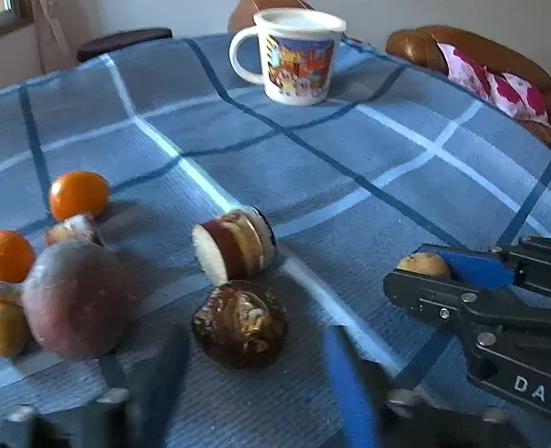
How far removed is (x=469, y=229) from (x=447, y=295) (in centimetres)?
11.5

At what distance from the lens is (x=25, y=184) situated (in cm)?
21.2

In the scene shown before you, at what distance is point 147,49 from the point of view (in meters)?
0.324

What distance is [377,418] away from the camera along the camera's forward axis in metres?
0.066

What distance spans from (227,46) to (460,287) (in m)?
0.378

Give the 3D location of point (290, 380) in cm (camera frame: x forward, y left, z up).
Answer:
(12.7, -0.7, -6.6)

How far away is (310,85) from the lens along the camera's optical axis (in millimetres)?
332

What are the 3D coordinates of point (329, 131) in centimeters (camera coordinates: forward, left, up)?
(30.5, -5.2, 8.9)

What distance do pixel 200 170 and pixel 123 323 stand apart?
0.432 ft

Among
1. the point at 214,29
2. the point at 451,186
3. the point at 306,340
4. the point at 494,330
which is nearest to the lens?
the point at 494,330

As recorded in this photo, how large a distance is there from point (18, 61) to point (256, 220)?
2227 mm

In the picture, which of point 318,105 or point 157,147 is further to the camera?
point 318,105

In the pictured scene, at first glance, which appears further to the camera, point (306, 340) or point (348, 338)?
point (306, 340)

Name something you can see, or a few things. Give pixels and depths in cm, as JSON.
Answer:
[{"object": "purple root", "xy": [76, 302], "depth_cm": 10.1}, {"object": "dark fruit", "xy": [239, 331], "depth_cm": 12.2}]

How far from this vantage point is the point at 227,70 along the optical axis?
36.2cm

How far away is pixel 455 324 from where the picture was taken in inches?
4.61

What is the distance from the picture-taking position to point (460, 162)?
0.270 metres

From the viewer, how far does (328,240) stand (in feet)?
0.628
